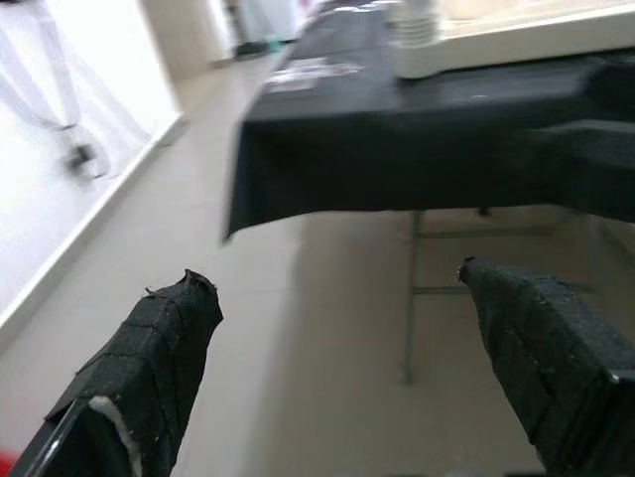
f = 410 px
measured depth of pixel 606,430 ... 0.062 meters.
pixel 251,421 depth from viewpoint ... 0.860 meters.
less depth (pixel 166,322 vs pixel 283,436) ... Pixel 166,322.
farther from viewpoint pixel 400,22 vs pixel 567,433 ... Pixel 400,22.
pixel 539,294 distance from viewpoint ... 0.077 meters.
